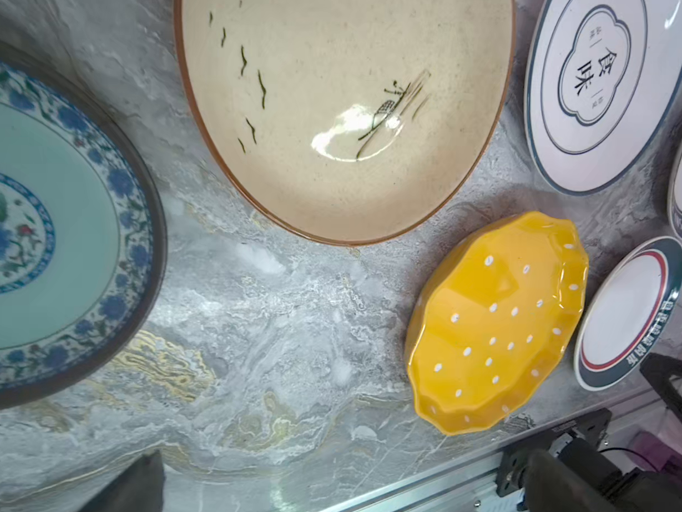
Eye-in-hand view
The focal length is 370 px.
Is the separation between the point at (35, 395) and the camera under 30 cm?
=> Yes
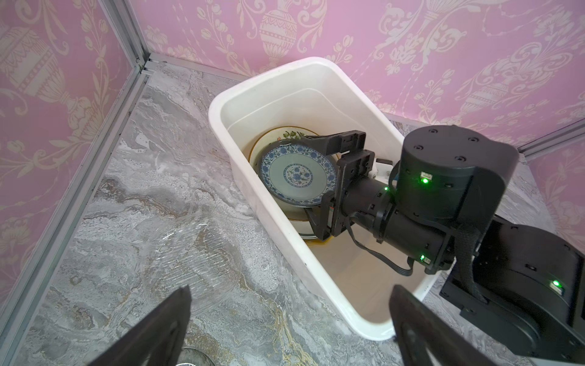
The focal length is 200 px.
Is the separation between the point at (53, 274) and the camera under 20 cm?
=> No
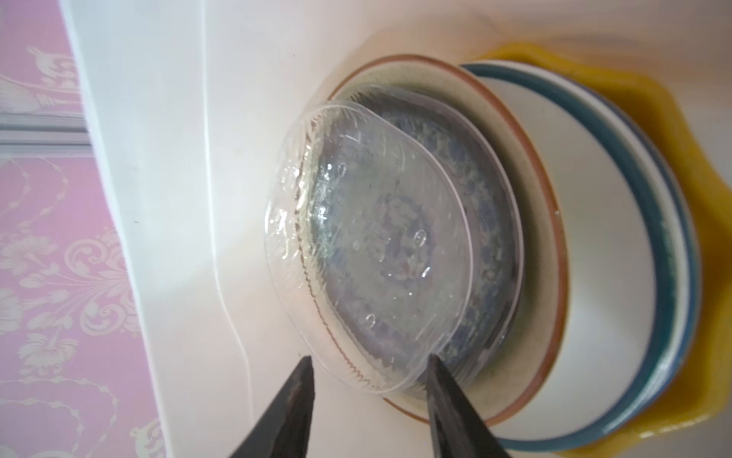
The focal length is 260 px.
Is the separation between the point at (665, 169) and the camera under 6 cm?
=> No
